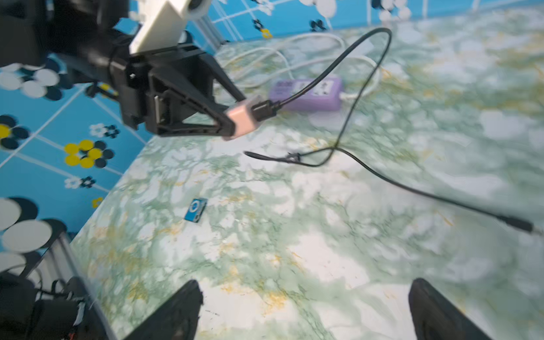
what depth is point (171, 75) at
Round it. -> Around 22 centimeters.
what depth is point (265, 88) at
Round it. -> Around 54 centimeters.
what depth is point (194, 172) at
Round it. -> Around 52 centimeters.
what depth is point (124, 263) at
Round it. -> Around 47 centimeters.
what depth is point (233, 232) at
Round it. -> Around 38 centimeters.
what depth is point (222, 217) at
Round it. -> Around 41 centimeters.
